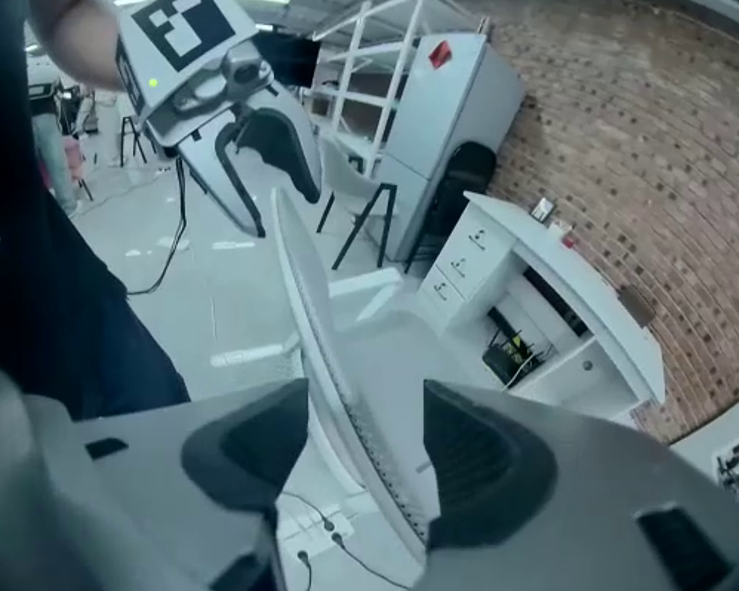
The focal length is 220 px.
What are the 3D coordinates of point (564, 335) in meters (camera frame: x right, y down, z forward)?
(1.089, 0.244, 1.021)

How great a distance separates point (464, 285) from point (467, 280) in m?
0.03

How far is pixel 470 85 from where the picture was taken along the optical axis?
0.77 meters

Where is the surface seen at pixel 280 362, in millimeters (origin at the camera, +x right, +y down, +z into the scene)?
(-380, 292, 913)

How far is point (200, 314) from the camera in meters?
0.92

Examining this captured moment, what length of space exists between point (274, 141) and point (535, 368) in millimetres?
1610

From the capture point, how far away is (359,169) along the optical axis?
1.37m

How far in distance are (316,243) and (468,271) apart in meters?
1.02

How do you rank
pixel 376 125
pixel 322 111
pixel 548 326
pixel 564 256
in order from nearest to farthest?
1. pixel 564 256
2. pixel 548 326
3. pixel 376 125
4. pixel 322 111

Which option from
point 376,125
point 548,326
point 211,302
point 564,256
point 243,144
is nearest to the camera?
point 243,144

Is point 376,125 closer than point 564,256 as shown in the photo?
No

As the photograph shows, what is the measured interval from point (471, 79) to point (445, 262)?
38.54 inches

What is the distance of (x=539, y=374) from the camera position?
0.87m

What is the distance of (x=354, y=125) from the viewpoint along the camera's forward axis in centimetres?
253.3

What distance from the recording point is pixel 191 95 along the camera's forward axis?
3.57 inches

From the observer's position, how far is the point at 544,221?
1098mm

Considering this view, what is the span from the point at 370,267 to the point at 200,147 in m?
1.41

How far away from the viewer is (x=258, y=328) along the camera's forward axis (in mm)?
979

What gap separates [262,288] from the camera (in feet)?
3.70

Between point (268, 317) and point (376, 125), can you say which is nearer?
point (268, 317)

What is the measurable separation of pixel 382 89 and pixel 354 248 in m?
1.99

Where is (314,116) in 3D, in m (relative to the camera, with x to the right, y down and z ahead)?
(-0.811, -2.647, 2.661)
